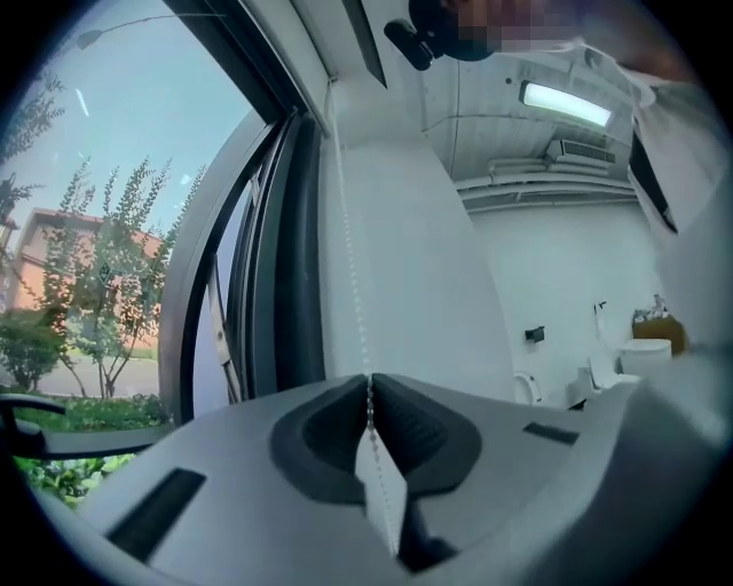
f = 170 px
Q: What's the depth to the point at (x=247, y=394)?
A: 14.1 centimetres
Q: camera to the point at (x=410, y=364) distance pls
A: 18.8 centimetres
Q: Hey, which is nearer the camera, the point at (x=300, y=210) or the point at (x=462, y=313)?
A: The point at (x=462, y=313)
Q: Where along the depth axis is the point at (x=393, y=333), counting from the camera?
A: 20.3 centimetres
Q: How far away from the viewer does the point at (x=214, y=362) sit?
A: 21.1 centimetres
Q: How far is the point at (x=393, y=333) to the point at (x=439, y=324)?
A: 5.5 centimetres
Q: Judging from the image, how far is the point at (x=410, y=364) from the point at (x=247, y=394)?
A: 18.0 centimetres
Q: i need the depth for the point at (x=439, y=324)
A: 19.0 centimetres
